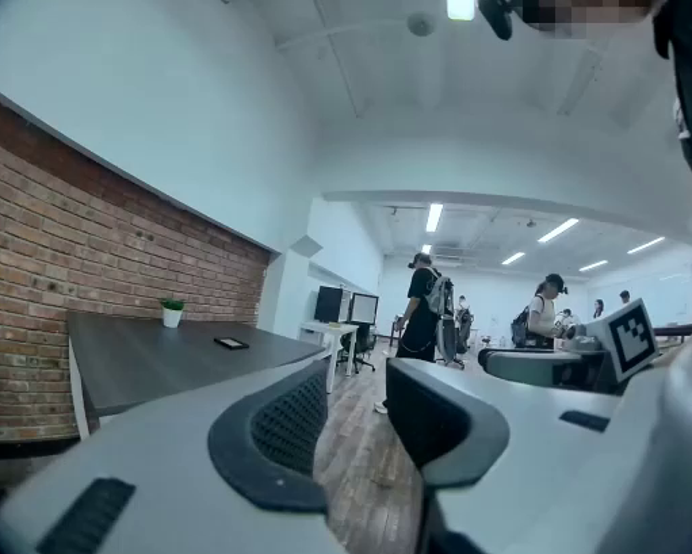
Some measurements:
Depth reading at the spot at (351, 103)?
1.81 metres.

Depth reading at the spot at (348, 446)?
1.33 metres.

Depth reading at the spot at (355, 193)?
1.93 metres.

